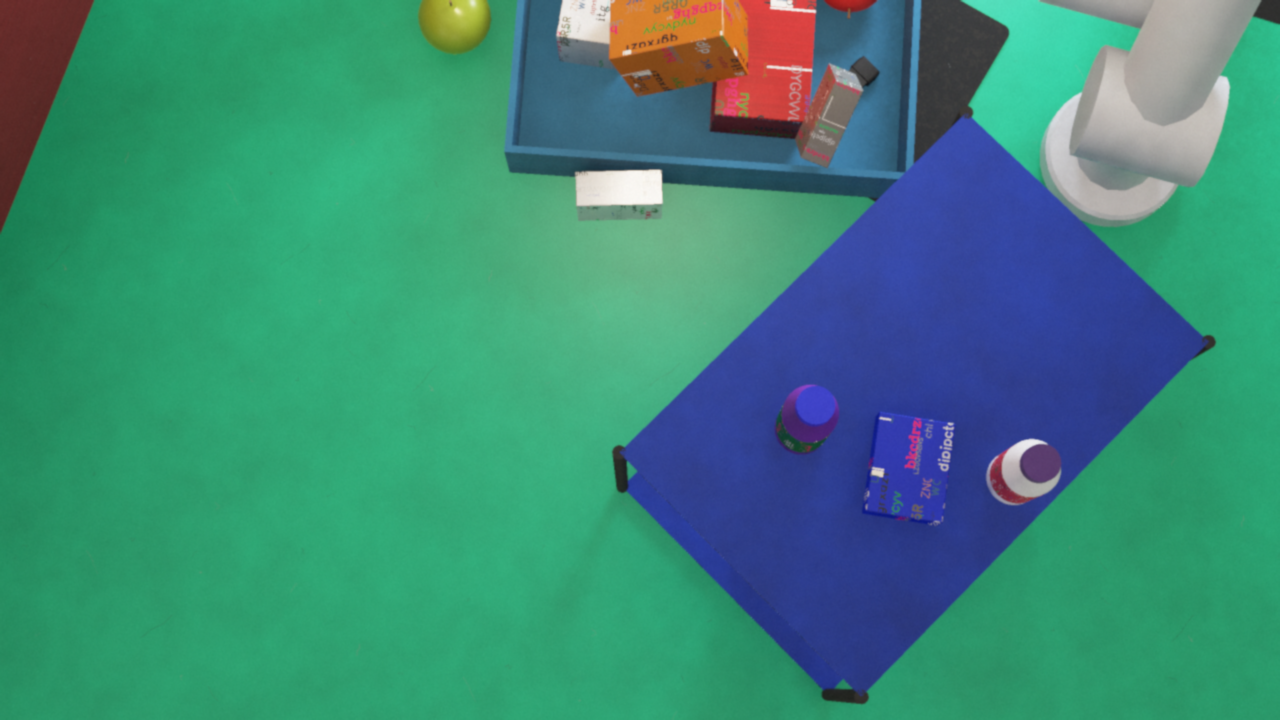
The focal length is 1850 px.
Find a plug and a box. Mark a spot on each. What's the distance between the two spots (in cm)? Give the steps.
Plug: at (864, 71), depth ≈ 188.6 cm
Box: at (619, 195), depth ≈ 182.2 cm
Gap in the image plane ≈ 28.2 cm
Depth gap = 188.6 - 182.2 = 6.4 cm
Total distance = sqrt(gap in the image plane^2 + depth gap^2) = sqrt(28.2^2 + 6.4^2) = 28.9 cm
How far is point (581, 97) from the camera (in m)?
1.897
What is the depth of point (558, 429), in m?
1.844
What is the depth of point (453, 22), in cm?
184.8
